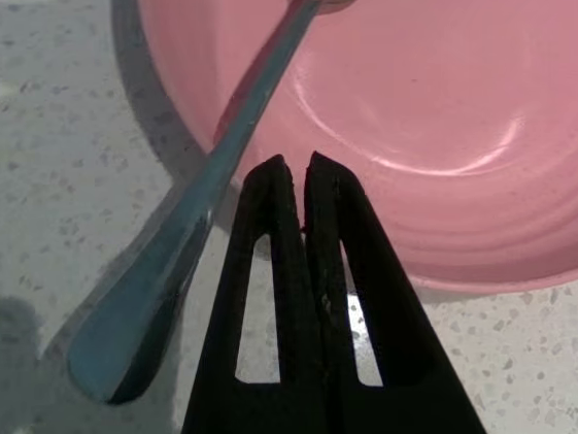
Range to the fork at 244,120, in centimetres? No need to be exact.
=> 18 centimeters
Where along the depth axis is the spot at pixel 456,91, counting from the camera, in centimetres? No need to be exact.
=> 22 centimeters
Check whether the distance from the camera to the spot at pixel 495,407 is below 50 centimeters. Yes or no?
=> yes
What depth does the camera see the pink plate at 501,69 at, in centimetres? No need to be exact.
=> 22 centimeters
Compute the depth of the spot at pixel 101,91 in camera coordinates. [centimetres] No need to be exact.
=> 21 centimeters
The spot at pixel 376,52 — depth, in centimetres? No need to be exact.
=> 22 centimeters
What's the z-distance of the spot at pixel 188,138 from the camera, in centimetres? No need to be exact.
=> 21 centimeters
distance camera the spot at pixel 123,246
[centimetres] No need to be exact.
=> 20 centimeters
